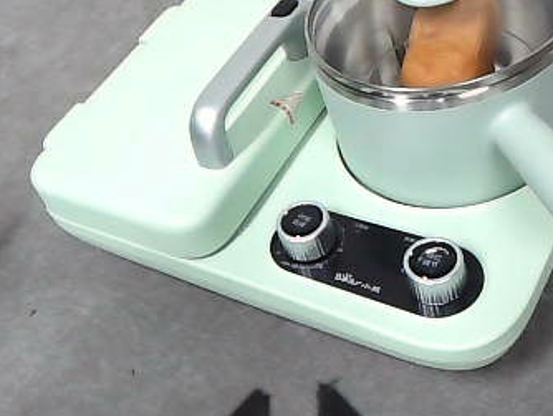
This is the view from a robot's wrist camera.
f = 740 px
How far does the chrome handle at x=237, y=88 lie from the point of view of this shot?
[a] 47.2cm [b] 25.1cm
a
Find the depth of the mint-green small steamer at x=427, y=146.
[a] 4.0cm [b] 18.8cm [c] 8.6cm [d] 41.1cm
d
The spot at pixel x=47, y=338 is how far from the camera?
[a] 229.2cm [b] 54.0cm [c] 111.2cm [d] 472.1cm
b
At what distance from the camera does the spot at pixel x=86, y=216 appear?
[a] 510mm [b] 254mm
a
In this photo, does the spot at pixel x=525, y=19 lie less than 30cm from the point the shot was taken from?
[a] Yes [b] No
b
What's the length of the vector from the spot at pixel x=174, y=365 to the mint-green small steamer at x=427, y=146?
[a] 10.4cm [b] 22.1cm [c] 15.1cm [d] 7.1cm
b
